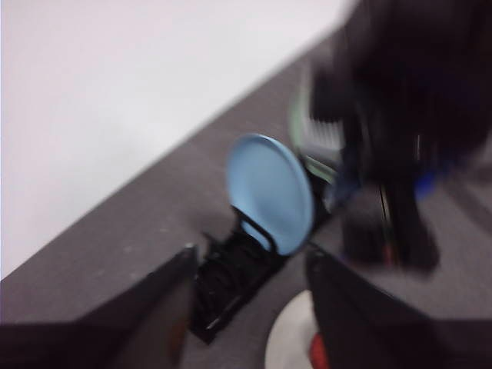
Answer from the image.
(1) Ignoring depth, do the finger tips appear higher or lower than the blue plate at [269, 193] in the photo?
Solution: lower
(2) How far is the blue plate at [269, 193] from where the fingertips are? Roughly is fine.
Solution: 44 cm
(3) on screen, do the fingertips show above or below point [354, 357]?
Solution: above
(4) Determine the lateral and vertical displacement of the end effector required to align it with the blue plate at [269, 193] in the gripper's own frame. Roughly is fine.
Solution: 3 cm to the right, 14 cm down
